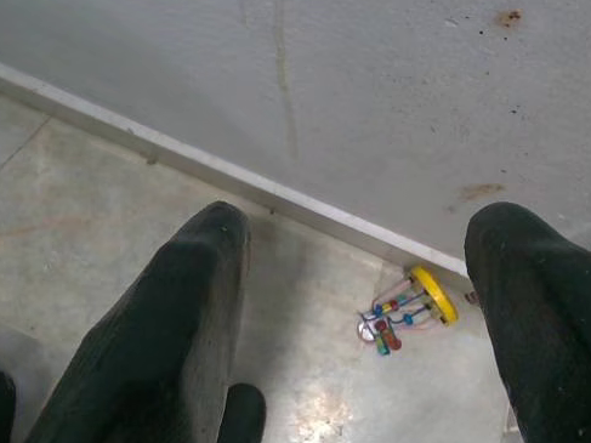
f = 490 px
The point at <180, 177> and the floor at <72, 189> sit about 162 mm from each other.
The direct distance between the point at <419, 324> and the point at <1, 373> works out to 570 mm.
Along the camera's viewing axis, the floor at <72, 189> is 746 mm out.
